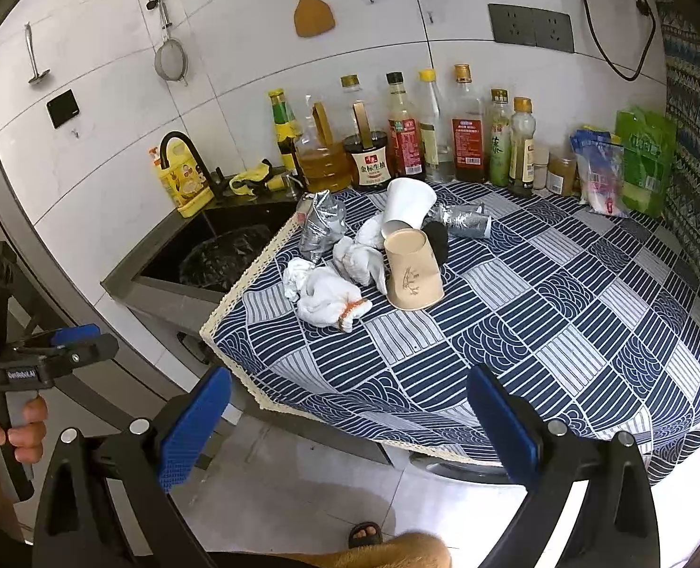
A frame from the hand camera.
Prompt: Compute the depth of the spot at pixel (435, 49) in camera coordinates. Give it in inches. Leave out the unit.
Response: 16.3

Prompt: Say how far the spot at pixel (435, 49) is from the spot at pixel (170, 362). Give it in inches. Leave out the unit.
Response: 45.6

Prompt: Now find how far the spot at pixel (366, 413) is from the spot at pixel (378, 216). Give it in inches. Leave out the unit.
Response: 11.5

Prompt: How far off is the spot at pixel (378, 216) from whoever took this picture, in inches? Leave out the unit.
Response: 17.2

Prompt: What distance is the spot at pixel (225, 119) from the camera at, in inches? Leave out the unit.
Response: 27.6

